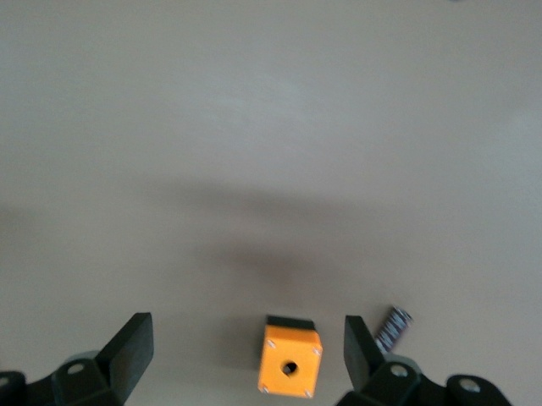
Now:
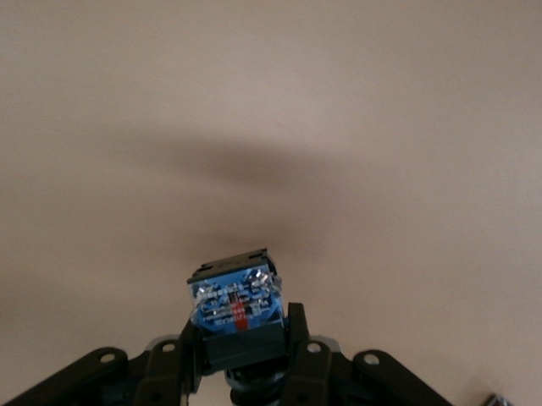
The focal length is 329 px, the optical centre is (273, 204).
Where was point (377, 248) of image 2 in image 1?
[279, 179]
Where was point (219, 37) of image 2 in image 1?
[144, 17]
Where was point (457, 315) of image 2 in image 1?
[354, 237]
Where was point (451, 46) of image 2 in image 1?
[320, 16]
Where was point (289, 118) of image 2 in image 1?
[200, 76]
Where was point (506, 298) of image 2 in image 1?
[393, 220]
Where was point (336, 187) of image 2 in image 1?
[242, 129]
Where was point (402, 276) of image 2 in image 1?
[303, 202]
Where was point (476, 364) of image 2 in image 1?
[375, 281]
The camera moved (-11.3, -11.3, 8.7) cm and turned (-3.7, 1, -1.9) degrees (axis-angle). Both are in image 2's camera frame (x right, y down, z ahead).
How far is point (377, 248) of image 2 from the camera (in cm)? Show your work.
Match in image 1: (279, 179)
Lens distortion: small
With the camera's turn undone = (279, 179) rotated by (3.7, -1, 1.9) degrees = (274, 158)
Disparity in x = 274 - 377 = -103 px
Pixels from centre = 274 - 273 = 1 px
Depth = (focal length * move right - pixels from centre * move ahead) / disparity = (329 * (-11.3) - 1 * 8.7) / (-103) = (-3717.7 - 8.7) / (-103) = -3726.4 / (-103) = 36.2 cm
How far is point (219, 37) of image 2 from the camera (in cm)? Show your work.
Match in image 1: (144, 17)
Lens distortion: small
With the camera's turn undone = (144, 17) rotated by (3.7, -1, 1.9) degrees = (139, -18)
Disparity in x = 139 - 219 = -80 px
Pixels from centre = 139 - 273 = -134 px
Depth = (focal length * move right - pixels from centre * move ahead) / disparity = (329 * (-11.3) - (-134) * 8.7) / (-80) = (-3717.7 - (-1165.8)) / (-80) = -2551.9 / (-80) = 31.9 cm
